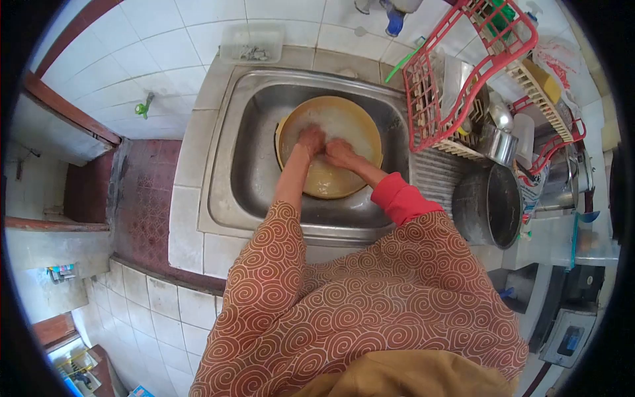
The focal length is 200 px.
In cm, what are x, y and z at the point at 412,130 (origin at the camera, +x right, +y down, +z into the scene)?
(25.9, -16.7, 48.4)

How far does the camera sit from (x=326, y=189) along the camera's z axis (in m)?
0.50

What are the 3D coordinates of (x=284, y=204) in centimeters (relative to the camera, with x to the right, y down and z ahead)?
(-4.8, 1.8, 31.5)

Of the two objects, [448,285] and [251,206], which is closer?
[448,285]

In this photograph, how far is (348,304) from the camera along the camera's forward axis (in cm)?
23.0

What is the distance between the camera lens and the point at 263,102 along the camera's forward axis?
0.54 m

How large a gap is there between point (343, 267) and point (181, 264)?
0.37 metres

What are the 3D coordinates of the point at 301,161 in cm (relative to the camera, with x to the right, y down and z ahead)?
(-2.8, -6.4, 40.9)

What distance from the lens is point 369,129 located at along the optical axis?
0.50m

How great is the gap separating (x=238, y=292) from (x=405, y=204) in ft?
0.96

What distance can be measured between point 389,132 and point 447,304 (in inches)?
20.85

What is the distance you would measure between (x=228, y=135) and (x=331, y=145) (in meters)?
0.25

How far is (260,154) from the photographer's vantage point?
56.1 cm

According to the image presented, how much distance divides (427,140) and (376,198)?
0.19 m

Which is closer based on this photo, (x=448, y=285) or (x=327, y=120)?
(x=448, y=285)

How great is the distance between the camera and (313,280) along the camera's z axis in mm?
335

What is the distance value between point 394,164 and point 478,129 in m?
0.32

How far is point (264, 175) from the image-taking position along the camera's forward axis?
568 mm

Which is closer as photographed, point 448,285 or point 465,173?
point 448,285

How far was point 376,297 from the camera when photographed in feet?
0.76

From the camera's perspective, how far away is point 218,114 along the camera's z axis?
0.43 metres
